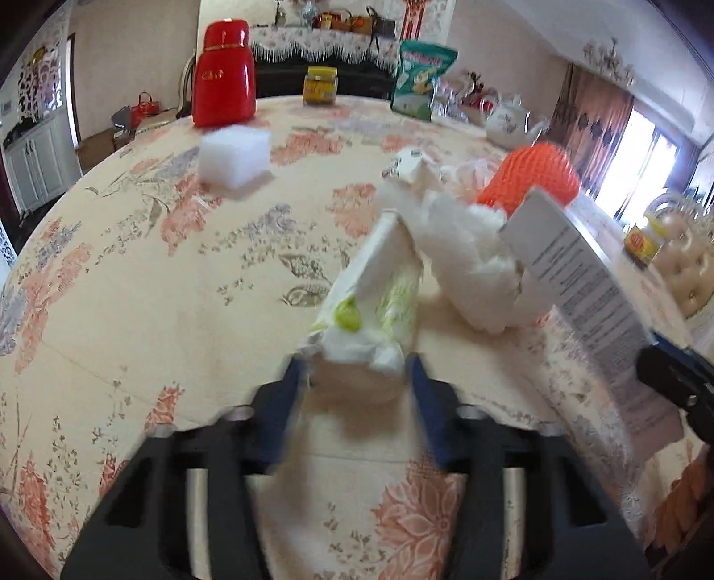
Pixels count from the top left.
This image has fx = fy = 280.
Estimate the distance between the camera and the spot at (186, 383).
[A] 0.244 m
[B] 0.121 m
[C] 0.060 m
[B] 0.121 m
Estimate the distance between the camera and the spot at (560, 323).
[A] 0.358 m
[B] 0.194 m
[B] 0.194 m
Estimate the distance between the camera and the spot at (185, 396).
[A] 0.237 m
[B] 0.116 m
[B] 0.116 m
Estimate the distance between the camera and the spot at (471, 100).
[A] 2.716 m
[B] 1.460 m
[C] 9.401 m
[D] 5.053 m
[A] 2.716 m
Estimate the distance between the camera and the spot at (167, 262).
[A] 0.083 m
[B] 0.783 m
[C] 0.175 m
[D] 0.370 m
[C] 0.175 m
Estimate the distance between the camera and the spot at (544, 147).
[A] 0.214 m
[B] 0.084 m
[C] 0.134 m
[A] 0.214 m
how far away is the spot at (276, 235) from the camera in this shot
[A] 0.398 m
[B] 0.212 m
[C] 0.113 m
[B] 0.212 m
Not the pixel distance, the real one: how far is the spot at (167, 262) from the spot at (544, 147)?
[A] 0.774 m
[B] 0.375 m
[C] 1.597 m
[B] 0.375 m
